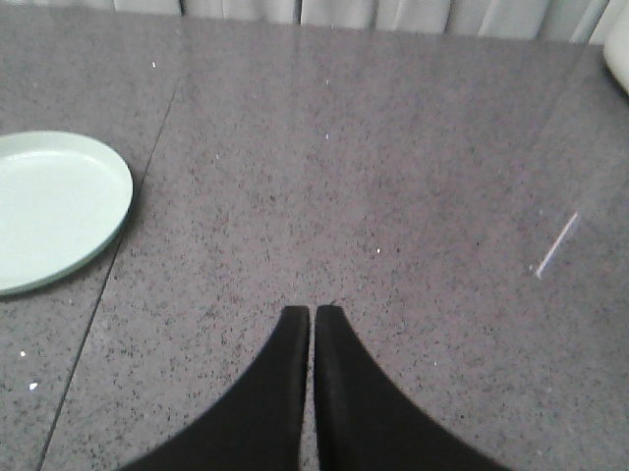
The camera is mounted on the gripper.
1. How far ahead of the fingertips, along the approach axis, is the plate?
Around 29.9 centimeters
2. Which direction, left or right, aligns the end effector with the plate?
Left
